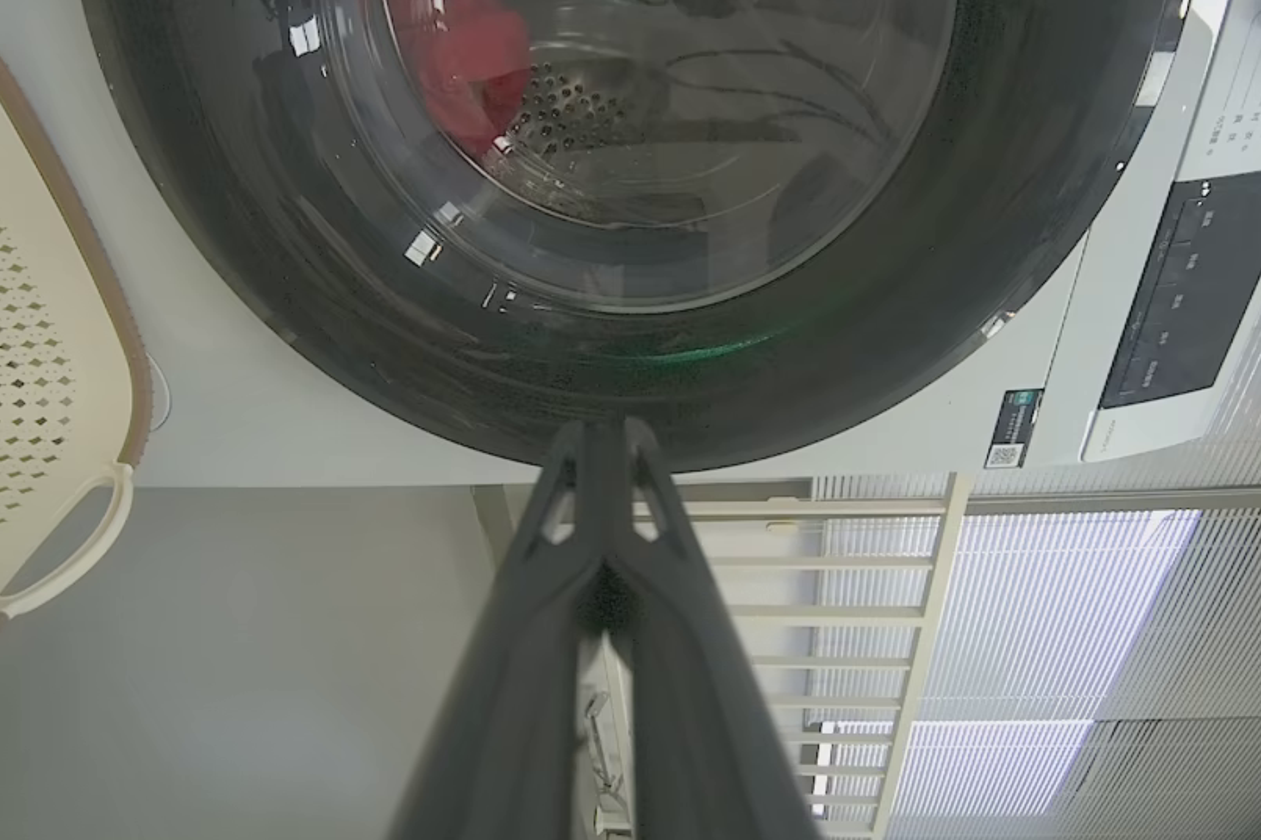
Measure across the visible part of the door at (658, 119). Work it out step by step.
Physical size ~ 47.2 cm
Opposite edges: (122, 119), (1134, 119)
Size in pixels = 1134 - 122 = 1012 px
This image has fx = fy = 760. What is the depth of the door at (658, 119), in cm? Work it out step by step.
Depth = focal length * physical size / size in pixels = 760 * 47.2 / 1012 = 35.4 cm
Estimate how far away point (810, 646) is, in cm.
162.3
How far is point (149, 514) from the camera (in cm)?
69.1
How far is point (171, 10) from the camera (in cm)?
34.3
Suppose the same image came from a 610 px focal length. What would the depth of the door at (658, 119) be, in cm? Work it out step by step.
Depth = focal length * physical size / size in pixels = 610 * 47.2 / 1012 = 28.5 cm
